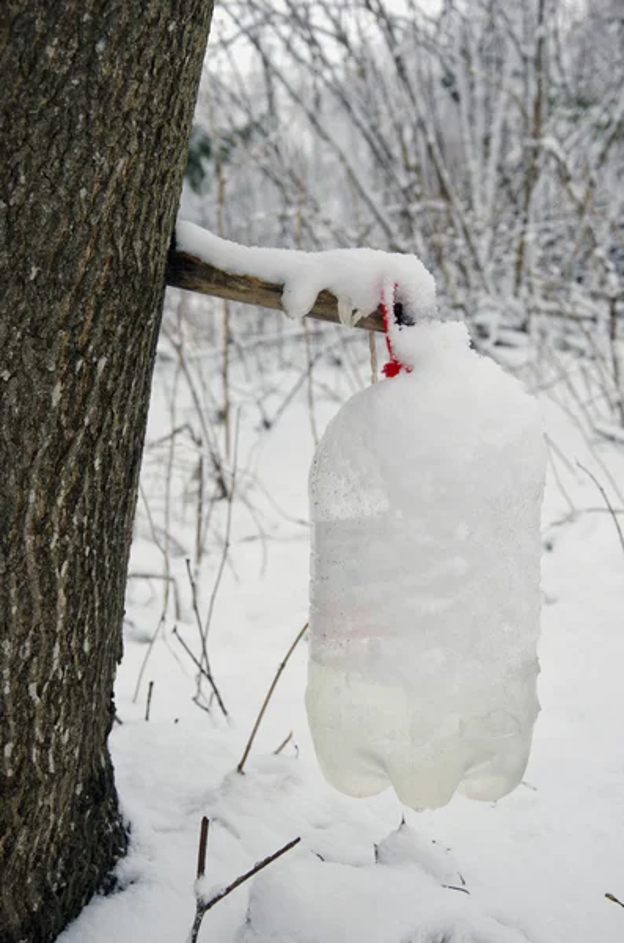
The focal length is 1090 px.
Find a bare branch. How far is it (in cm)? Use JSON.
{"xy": [267, 698], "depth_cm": 89.5}
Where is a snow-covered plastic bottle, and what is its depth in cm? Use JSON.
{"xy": [425, 572], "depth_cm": 72.0}
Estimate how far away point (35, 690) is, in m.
0.69
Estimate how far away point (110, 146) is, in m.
0.64
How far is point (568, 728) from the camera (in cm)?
108.0
